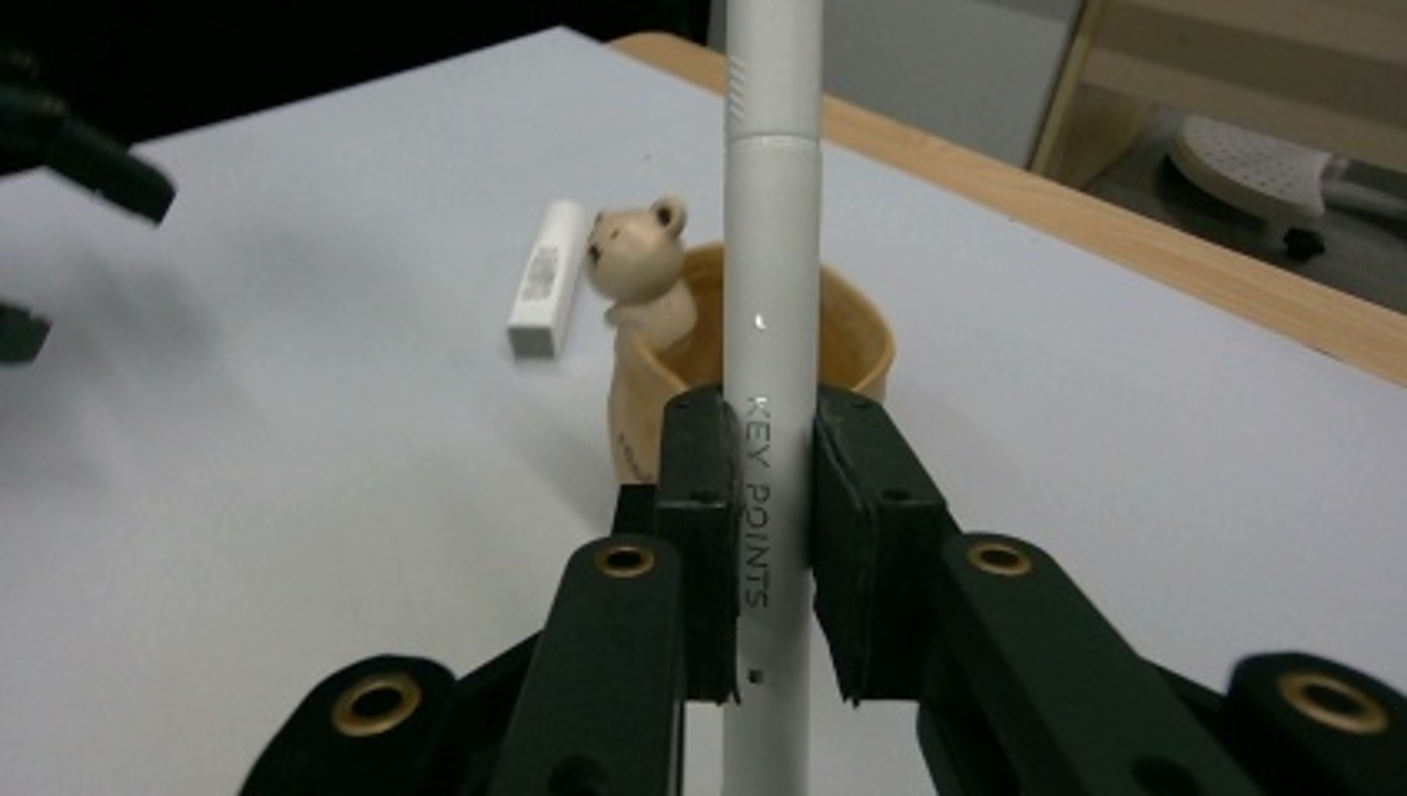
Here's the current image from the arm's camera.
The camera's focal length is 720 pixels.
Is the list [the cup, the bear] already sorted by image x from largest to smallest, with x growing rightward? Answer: Yes.
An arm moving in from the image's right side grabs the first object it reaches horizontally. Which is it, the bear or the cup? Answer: The cup.
